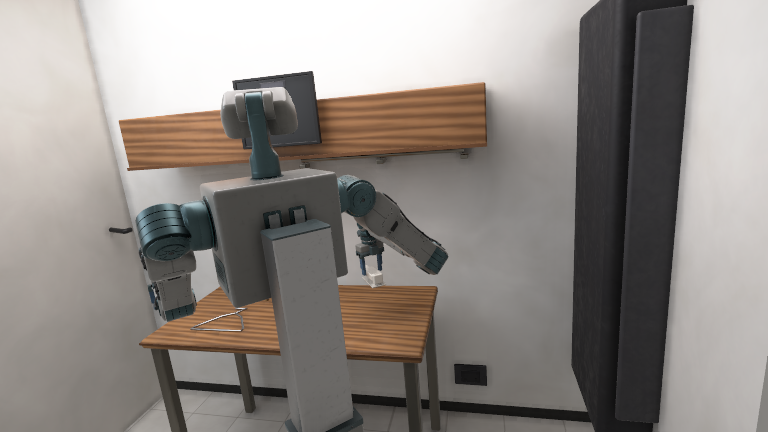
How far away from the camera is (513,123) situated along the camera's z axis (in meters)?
1.84

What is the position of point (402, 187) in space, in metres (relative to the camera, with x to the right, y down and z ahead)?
(0.092, -0.141, 2.029)

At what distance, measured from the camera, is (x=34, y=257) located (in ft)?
6.28

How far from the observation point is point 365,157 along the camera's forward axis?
1.97 metres

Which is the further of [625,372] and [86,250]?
[86,250]

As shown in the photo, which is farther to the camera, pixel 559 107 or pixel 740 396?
pixel 559 107

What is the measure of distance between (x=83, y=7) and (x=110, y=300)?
1585 mm

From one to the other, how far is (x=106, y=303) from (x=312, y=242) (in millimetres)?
2016

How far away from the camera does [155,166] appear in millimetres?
1951

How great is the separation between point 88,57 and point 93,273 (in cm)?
116.7

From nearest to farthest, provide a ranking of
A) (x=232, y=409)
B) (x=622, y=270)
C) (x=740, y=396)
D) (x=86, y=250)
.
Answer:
(x=740, y=396) → (x=622, y=270) → (x=86, y=250) → (x=232, y=409)

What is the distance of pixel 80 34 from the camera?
7.119 feet

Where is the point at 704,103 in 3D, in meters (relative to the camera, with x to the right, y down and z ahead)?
(0.842, -0.296, 1.075)

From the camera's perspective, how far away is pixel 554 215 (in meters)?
1.90

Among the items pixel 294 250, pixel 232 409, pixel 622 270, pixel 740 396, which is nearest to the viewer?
pixel 294 250

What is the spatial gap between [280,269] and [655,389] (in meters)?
1.36

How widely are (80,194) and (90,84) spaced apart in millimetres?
605

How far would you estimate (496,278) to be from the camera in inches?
80.29

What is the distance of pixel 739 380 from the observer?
37.86 inches

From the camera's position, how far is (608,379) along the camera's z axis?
147.2 cm

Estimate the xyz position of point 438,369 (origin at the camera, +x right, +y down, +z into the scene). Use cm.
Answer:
(29.9, 84.1, 224.2)

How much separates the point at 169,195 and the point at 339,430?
1.88 metres

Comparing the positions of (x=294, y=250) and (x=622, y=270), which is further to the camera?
(x=622, y=270)
